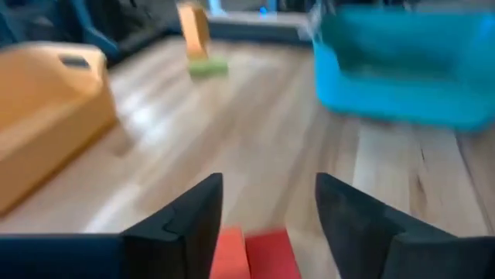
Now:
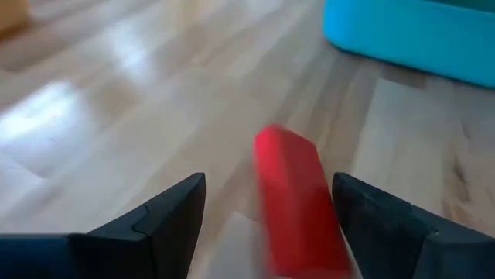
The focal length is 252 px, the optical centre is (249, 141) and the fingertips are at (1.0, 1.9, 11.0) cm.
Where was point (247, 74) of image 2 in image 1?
[270, 138]
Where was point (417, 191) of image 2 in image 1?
[392, 201]
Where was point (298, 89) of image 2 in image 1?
[307, 142]
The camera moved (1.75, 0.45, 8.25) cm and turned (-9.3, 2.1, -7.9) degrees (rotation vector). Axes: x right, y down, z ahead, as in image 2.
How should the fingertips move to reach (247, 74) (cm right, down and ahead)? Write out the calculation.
In image 1: (270, 138)
Lens distortion: small
Corrected for the turn = (270, 138) rotated by (9.3, -2.1, 7.9) degrees = (264, 99)
Disparity in y = 99 - 74 = 25 px
Pixels from centre = 99 - 141 = -42 px
Depth = (focal length * move down - pixels from centre * move ahead) / disparity = (252 * 0.45 - (-42) * 8.25) / 25 = (113.4 - (-346.5)) / 25 = 459.9 / 25 = 18.4 cm
Right of the camera = (x - centre x) * depth / focal length = (247 - 249) * 18.4 / 252 = -0.1 cm
Down from the camera = (y - centre y) * depth / focal length = (74 - 141) * 18.4 / 252 = -4.9 cm
From the fingertips = (right, down, depth) - fingertips = (-0.1, -4.9, 18.4) - (1.0, 1.9, 11.0) = (-1.1, -6.8, 7.4) cm
Between the fingers? no
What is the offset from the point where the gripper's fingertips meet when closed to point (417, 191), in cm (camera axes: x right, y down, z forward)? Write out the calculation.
In image 1: (392, 201)
Lens distortion: small
Corrected for the turn = (392, 201) rotated by (9.3, -2.1, 7.9) degrees = (370, 176)
Disparity in x = 370 - 417 = -47 px
Pixels from centre = 370 - 249 = 121 px
Depth = (focal length * move right - pixels from centre * move ahead) / disparity = (252 * 1.75 - 121 * 8.25) / (-47) = (441 - 998.25) / (-47) = -557.25 / (-47) = 11.9 cm
Right of the camera ≈ 8.1 cm
Down from the camera ≈ 2.4 cm
From the fingertips = (right, down, depth) - fingertips = (8.1, 2.4, 11.9) - (1.0, 1.9, 11.0) = (7.1, 0.5, 0.9) cm
Between the fingers? no
